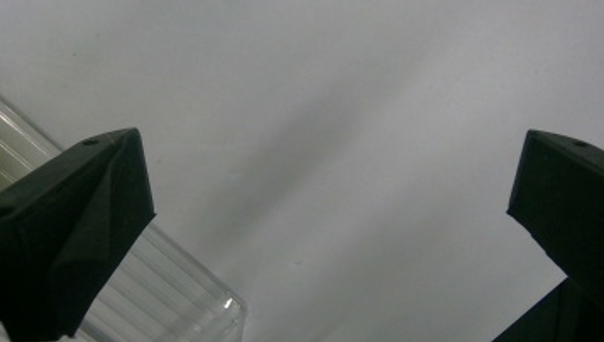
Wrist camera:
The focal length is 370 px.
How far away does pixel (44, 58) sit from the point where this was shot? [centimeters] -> About 16.3 cm.
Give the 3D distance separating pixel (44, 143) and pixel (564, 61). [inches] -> About 9.8 in, straight-line.
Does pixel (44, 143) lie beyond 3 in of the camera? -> yes
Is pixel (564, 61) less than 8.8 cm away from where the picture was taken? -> no
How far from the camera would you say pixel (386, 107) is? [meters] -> Depth: 0.173 m.
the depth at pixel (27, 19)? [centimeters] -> Close to 15.9 cm.
